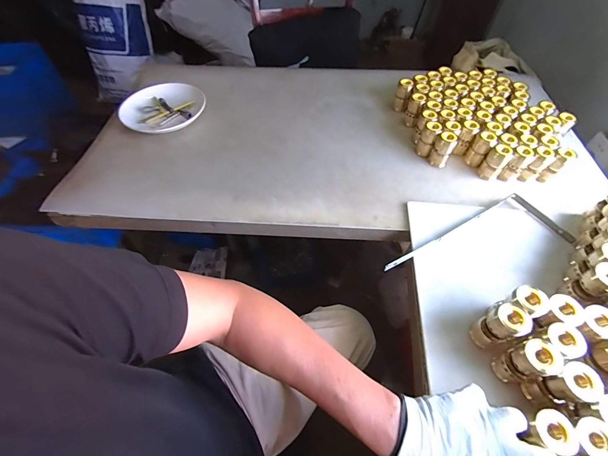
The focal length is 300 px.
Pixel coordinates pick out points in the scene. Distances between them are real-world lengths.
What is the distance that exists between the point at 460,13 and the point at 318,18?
4.672ft

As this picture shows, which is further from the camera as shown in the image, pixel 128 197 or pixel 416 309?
pixel 128 197

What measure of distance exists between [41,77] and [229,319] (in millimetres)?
1962

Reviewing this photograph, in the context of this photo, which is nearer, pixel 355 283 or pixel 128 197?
pixel 128 197

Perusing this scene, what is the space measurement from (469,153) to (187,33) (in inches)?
87.47

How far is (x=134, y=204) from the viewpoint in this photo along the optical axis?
2.011 feet

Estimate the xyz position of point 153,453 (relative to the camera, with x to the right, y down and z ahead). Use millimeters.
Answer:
(-128, 192, 255)

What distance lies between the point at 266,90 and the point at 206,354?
682mm

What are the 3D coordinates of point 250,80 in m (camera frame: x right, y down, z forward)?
(-0.156, -0.430, 0.874)

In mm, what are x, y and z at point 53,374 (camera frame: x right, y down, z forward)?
(-156, 91, 187)

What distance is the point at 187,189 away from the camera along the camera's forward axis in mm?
635

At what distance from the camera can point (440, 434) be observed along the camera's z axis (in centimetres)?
31.3

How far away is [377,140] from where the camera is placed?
0.730 m

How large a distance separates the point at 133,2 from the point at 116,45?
0.260 meters

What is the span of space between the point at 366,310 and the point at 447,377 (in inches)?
33.71

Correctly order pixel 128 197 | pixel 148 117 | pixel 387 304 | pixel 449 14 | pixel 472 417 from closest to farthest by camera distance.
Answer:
1. pixel 472 417
2. pixel 128 197
3. pixel 148 117
4. pixel 387 304
5. pixel 449 14

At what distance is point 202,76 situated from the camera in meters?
0.895

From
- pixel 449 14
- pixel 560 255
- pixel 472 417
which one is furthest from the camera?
pixel 449 14

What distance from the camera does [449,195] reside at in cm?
63.8

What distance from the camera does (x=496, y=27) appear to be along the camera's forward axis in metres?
1.421

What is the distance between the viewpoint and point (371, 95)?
83.4 cm

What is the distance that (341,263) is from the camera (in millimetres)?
1310

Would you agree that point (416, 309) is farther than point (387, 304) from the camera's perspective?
No
